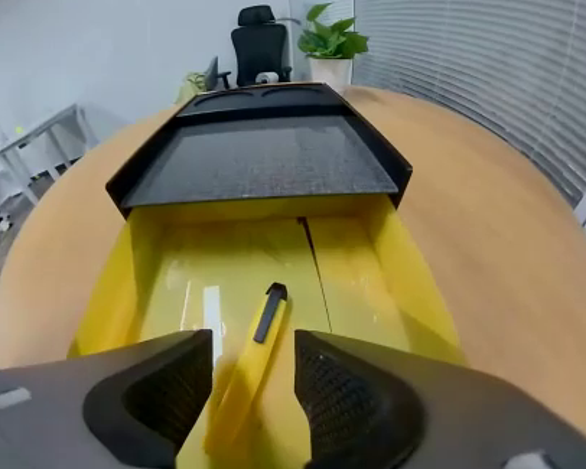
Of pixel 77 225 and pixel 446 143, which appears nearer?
pixel 77 225

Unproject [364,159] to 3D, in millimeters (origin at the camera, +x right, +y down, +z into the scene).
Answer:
(57, -57, 164)

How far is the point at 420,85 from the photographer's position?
0.62 m

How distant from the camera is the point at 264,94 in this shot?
9.64 inches

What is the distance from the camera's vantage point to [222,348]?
4.95 inches

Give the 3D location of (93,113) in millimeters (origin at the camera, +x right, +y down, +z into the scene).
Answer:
(-2142, -1333, 1560)

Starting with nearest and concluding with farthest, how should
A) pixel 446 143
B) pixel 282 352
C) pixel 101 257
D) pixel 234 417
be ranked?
1. pixel 234 417
2. pixel 282 352
3. pixel 101 257
4. pixel 446 143

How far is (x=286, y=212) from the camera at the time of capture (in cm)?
18.1

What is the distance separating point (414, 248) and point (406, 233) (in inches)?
0.46

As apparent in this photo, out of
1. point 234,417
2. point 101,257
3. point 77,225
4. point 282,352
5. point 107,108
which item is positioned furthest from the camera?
point 107,108

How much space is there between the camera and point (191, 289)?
0.491ft

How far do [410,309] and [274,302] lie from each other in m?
0.09

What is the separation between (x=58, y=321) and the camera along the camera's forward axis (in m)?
0.12

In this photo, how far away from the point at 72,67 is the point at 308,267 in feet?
9.57

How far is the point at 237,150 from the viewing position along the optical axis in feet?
0.57

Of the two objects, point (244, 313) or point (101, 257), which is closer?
point (244, 313)

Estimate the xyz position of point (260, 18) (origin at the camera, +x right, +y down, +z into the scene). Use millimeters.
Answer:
(-196, -1866, 1372)

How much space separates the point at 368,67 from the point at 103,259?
1.15 meters

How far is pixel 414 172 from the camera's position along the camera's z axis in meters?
0.27

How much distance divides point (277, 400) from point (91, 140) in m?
3.00

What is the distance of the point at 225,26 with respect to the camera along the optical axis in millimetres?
1457

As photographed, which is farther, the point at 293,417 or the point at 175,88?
the point at 175,88

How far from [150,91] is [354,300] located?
2.61 metres
